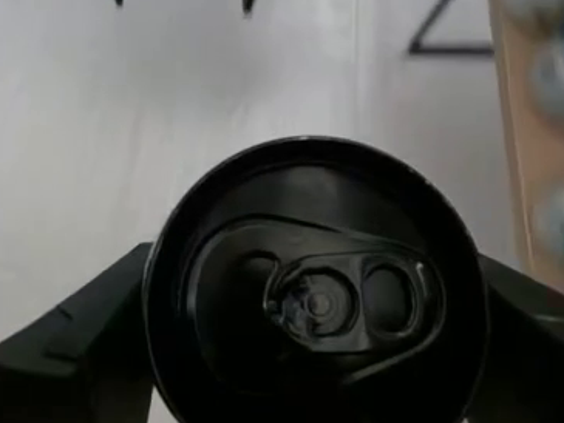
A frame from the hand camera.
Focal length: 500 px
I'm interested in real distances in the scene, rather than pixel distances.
how far is it the spot at pixel (343, 270) to the spot at pixel (512, 399)
Tell me briefly.
Answer:
1.2 in
Let me know the depth of the spot at pixel (23, 348). Answer in a sentence.
Answer:
It's roughly 2.4 in from the lens.
what depth is the spot at pixel (53, 48) at
Tell me briefly.
Answer:
Estimated at 17.0 in.
Can you tell how far the spot at pixel (81, 368) is from the camera? Tell me briefly.
Answer:
2.4 in, roughly.
